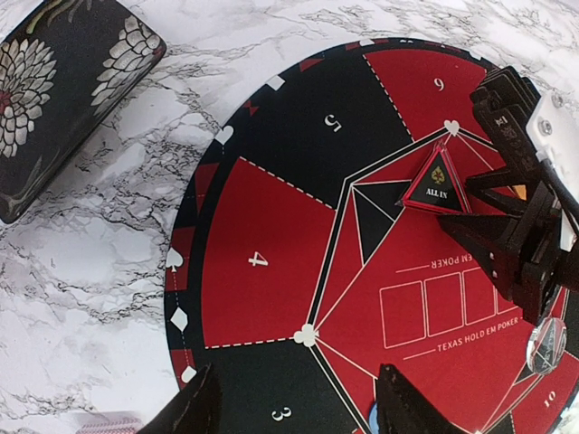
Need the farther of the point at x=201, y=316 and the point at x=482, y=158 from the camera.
the point at x=482, y=158
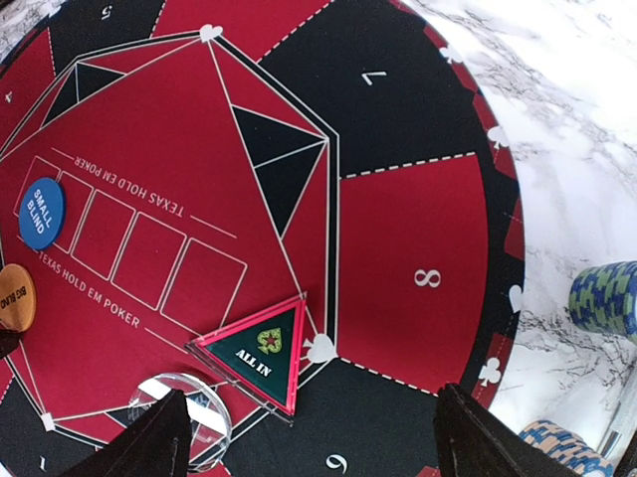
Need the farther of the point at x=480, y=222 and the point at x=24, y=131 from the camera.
the point at x=24, y=131
